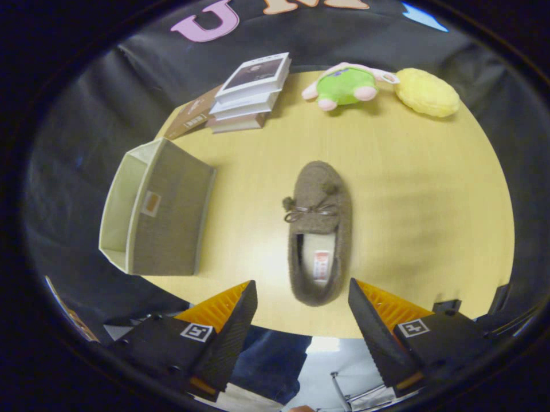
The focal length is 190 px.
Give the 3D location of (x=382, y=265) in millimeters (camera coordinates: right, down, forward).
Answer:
(165, 107, 244)

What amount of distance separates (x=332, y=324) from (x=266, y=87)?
566 millimetres

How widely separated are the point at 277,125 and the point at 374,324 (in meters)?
0.466

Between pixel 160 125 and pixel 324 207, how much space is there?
3.270ft

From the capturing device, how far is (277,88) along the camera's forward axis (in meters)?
0.357

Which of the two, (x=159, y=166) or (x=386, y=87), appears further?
(x=386, y=87)

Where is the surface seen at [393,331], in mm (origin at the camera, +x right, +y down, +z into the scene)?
(57, 74, 59)

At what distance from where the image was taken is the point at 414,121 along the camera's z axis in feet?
1.007

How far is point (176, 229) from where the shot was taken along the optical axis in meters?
0.332

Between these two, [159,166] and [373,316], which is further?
[159,166]

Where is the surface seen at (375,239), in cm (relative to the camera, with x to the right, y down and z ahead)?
(15.8, 6.1, 26.2)

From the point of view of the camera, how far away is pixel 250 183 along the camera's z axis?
1.266ft

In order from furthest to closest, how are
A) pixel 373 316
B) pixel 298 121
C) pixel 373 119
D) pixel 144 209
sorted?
1. pixel 298 121
2. pixel 373 119
3. pixel 144 209
4. pixel 373 316

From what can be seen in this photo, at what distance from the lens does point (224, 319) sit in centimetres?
8.7

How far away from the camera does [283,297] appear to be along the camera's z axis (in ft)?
0.931

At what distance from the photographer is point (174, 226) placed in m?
0.329

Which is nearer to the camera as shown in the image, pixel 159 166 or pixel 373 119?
pixel 159 166

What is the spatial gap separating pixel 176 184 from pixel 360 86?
41.6 cm

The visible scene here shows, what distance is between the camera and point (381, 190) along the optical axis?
28.5cm

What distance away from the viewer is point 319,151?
1.157 ft

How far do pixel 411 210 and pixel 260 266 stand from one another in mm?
288

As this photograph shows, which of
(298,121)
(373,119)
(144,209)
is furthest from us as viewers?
(298,121)

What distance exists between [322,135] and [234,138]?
229 millimetres
